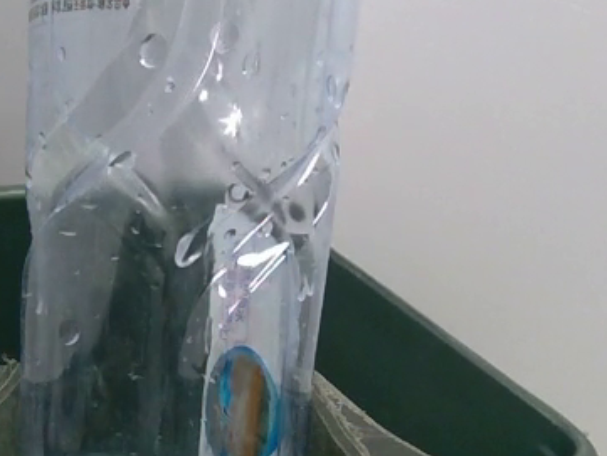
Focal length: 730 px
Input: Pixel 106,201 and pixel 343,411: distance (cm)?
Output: Straight line: 4.9 cm.
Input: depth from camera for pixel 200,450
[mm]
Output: Estimated at 114 mm.
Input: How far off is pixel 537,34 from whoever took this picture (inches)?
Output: Approximately 20.7 in.
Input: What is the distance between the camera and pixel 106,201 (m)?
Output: 0.109 m, roughly.
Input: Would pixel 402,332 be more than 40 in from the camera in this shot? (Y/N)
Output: N
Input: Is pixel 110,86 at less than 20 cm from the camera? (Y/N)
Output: Y
